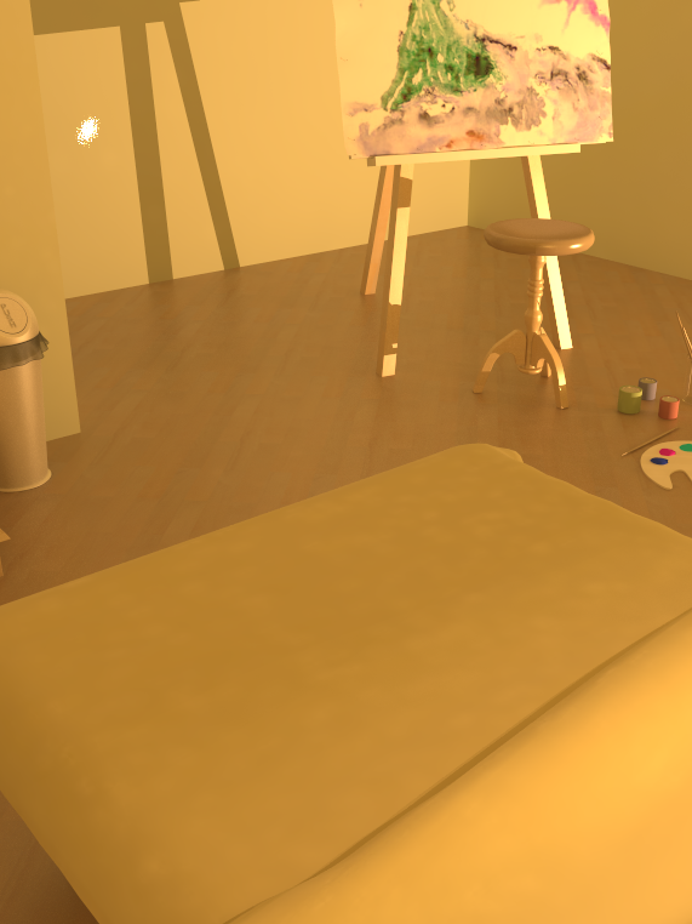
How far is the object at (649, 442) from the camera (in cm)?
325.8
